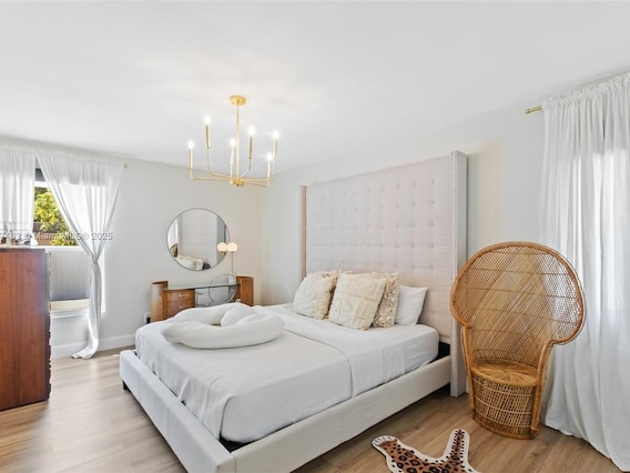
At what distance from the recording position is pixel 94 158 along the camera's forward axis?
3933 mm

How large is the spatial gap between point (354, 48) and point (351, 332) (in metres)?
2.02

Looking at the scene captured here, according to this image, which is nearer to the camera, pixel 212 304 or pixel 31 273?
pixel 31 273

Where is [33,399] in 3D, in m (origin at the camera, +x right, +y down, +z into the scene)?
(-2.27, 1.31, 2.70)

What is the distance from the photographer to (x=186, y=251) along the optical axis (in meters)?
4.65

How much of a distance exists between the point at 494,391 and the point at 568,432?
54 cm

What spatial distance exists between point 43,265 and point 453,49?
3.49 metres

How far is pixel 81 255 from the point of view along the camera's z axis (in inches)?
157

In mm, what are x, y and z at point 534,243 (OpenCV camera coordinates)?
(1577, 52, 2291)

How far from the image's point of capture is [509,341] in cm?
253

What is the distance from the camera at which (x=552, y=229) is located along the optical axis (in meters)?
2.27

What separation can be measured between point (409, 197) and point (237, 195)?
294 cm

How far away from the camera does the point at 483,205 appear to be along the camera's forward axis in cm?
276

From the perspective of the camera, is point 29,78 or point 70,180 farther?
point 70,180

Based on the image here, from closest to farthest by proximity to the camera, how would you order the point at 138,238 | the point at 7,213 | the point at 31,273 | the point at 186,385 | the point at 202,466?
1. the point at 202,466
2. the point at 186,385
3. the point at 31,273
4. the point at 7,213
5. the point at 138,238

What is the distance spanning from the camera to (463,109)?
2.66 metres

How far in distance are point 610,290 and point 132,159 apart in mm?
4940

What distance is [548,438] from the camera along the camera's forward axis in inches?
83.6

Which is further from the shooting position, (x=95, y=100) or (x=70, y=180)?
(x=70, y=180)

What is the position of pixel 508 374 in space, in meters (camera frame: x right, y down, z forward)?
(1.37, 0.98, 2.26)

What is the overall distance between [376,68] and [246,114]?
1201mm

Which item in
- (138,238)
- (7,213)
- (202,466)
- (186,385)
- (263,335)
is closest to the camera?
(202,466)

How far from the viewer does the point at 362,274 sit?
319cm
